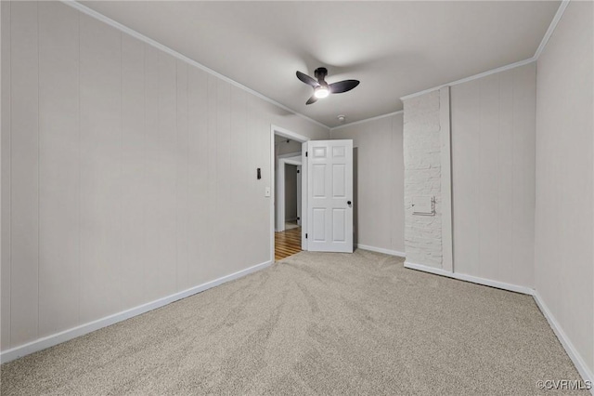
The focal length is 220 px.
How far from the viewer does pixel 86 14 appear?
5.57ft

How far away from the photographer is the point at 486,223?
2604mm

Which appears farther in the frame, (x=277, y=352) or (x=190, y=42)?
(x=190, y=42)

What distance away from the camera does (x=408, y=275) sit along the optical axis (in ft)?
9.49

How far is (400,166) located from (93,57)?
396cm

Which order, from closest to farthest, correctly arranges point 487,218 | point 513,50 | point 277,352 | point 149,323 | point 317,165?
point 277,352
point 149,323
point 513,50
point 487,218
point 317,165

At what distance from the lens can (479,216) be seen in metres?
2.65

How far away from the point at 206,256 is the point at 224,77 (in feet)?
6.88

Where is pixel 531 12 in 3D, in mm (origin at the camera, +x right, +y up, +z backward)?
(1809, 1430, -1710)

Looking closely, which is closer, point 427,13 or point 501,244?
point 427,13

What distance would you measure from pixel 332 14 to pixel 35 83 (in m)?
2.16

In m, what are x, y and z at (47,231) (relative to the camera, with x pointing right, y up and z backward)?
(-1.72, -0.23, -1.53)

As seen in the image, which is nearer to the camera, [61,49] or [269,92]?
[61,49]

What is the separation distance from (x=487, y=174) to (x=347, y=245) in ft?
7.29

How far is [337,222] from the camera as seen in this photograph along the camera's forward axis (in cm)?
402

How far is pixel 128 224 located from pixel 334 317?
6.40 feet

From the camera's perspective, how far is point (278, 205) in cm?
613

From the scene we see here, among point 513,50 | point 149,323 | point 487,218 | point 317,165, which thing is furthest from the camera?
point 317,165

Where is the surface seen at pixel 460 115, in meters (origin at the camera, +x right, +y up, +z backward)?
(2.05, 1.03, -2.77)

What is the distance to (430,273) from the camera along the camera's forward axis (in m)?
2.97

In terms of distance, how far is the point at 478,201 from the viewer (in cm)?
265

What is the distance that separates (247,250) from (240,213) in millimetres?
510

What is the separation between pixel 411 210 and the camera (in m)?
3.18
